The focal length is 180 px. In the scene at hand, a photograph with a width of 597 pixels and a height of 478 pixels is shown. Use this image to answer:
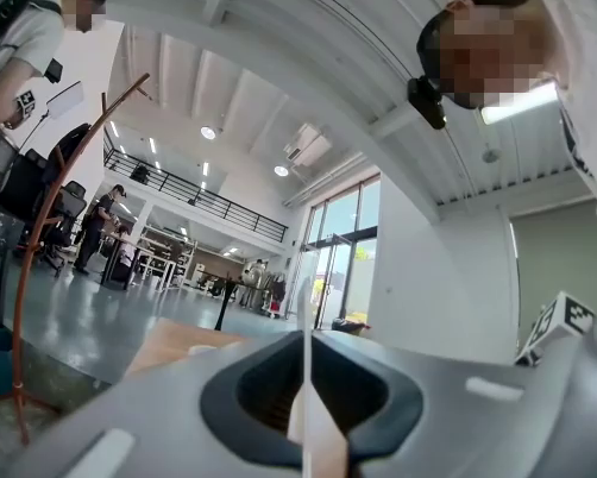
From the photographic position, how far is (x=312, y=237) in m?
6.035

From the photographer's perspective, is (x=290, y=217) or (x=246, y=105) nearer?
(x=246, y=105)

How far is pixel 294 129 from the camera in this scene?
442.8cm

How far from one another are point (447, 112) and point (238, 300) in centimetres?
570.2

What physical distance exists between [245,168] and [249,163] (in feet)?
0.725

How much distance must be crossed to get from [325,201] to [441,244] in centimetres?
413.0

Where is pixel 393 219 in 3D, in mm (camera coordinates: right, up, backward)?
(1898, 401, -3354)

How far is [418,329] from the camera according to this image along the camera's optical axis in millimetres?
2288

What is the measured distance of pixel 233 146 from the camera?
550.4cm

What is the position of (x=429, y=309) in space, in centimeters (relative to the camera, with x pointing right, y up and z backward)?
(200.0, -107.4, -226.2)

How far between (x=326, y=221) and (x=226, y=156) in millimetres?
3965

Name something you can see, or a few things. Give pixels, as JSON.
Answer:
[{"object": "card", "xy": [306, 414]}]

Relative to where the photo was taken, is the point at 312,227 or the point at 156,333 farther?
the point at 312,227

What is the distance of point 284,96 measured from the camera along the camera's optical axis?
358.2 cm

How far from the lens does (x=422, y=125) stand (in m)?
1.478

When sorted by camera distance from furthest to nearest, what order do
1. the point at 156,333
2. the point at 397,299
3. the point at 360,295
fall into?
the point at 360,295 → the point at 397,299 → the point at 156,333

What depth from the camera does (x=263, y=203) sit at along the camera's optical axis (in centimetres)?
642.0

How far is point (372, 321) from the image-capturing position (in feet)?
9.797
